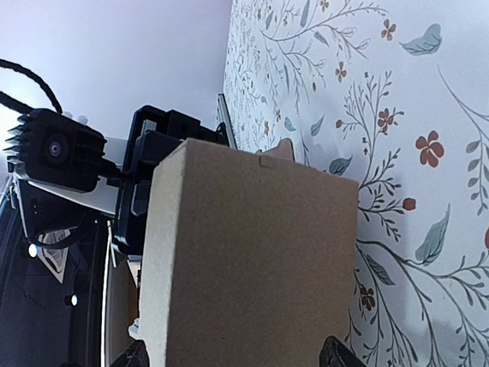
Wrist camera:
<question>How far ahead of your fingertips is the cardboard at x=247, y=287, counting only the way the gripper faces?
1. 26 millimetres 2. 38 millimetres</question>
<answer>1. 26 millimetres</answer>
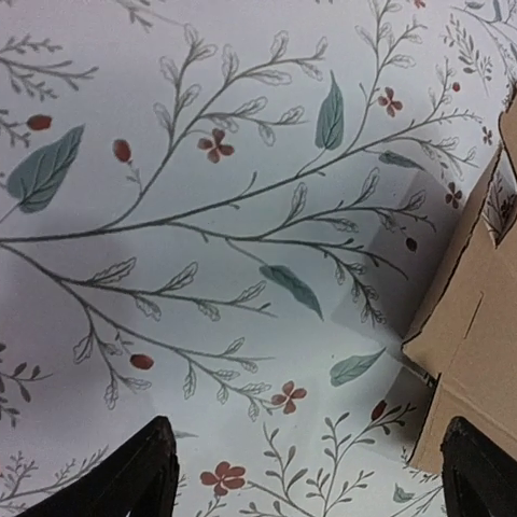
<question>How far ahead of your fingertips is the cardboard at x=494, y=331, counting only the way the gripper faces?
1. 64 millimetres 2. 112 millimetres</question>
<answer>2. 112 millimetres</answer>
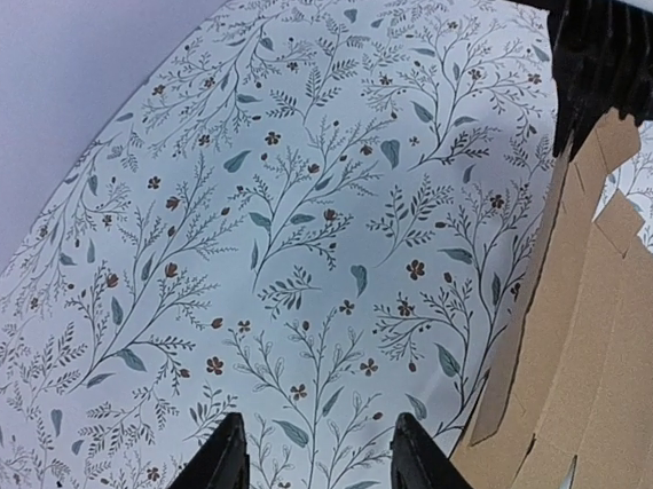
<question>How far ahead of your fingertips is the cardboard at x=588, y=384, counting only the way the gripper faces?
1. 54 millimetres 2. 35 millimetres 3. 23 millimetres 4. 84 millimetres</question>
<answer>4. 84 millimetres</answer>
